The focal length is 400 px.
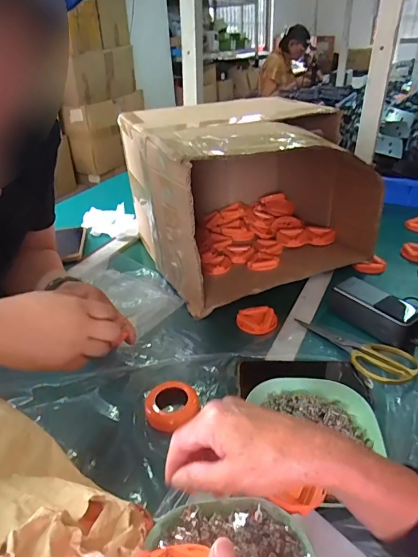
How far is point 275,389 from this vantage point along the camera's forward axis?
48.0cm

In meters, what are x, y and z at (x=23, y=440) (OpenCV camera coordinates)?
(-0.156, 0.136, 0.333)

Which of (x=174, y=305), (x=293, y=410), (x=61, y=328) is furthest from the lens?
(x=174, y=305)

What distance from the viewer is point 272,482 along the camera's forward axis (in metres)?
0.260

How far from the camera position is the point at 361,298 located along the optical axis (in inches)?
23.76

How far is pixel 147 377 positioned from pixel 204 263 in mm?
295

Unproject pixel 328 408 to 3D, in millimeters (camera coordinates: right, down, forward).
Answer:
(136, 147, 448)

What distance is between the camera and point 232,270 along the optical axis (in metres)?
0.771

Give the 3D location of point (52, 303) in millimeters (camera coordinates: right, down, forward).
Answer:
(-158, 26, 401)

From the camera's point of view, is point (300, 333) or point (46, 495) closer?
point (46, 495)

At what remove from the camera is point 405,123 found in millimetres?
1191

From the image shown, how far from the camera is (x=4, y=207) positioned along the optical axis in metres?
0.629

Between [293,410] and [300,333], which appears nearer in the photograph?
[293,410]

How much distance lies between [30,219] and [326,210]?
1.906ft

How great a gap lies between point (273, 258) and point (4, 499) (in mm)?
594

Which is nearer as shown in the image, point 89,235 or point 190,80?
point 89,235

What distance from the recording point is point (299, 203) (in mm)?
937

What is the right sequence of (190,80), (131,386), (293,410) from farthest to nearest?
(190,80) → (131,386) → (293,410)

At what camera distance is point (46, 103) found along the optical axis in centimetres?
55.4

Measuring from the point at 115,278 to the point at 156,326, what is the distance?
15.4cm

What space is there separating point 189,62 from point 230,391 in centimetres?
88.2

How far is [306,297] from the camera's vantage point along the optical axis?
712mm

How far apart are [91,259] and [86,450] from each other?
1.542 feet
